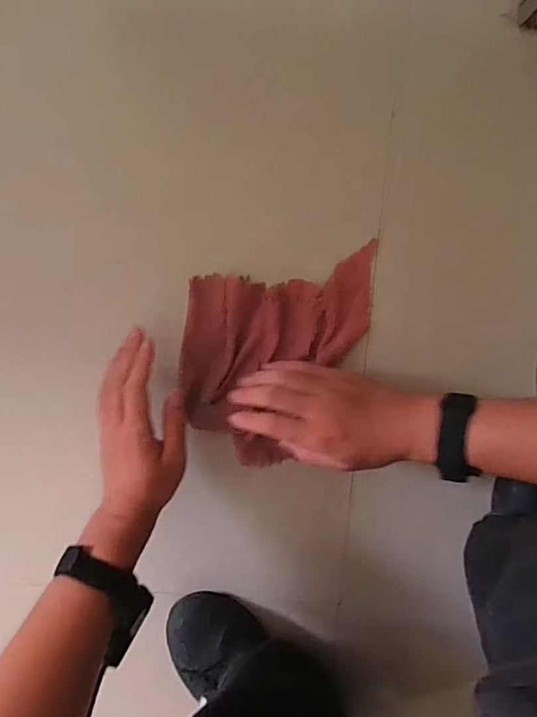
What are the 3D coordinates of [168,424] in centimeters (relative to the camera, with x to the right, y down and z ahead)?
(-9.3, 6.1, 44.6)

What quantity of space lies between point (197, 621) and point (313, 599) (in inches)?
5.37

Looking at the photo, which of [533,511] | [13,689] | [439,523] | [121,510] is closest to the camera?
[13,689]

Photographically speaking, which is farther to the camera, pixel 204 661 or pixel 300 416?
pixel 204 661

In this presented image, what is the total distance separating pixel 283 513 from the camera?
1.849 feet

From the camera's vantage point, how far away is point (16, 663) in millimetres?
354

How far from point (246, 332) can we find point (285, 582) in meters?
0.30

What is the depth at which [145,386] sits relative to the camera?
0.43 metres

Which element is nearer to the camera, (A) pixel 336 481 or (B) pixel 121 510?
(B) pixel 121 510

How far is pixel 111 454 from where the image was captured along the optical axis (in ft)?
1.45

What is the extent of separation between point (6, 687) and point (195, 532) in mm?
249

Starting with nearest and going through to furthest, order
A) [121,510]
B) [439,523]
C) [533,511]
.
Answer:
[121,510]
[533,511]
[439,523]

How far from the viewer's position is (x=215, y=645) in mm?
520

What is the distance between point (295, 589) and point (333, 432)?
26.0 centimetres

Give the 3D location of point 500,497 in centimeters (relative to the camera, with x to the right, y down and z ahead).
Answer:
(25.1, 14.9, 51.9)

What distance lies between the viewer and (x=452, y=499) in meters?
0.55

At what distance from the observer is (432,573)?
1.809ft

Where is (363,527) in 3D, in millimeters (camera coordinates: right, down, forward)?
(116, 205, 585)

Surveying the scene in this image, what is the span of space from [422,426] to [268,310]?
0.19 m

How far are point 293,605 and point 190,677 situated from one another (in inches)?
5.31

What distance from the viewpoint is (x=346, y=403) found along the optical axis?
41.4cm

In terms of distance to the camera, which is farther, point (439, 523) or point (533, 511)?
point (439, 523)

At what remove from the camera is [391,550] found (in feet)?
1.88
